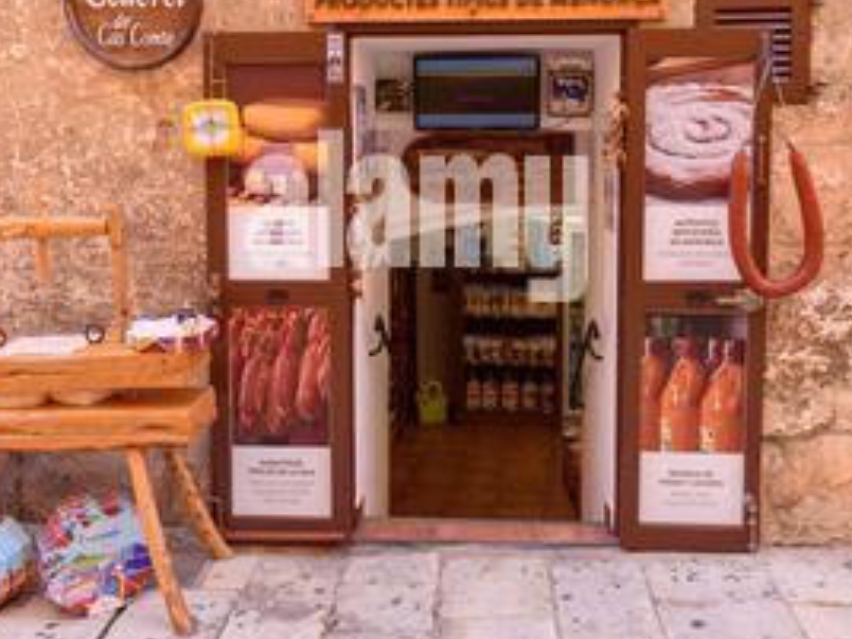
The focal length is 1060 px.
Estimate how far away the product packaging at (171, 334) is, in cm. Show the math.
Edge pixels: (126, 336), (217, 327)
Actual size ~ 38.1 cm
Size in the image = sqrt((217 - 126)**2 + (336 - 327)**2) = 91 px
Distance from the camera = focal length * actual size / size in the image = 1060 * 38.1 / 91 = 443.8 cm
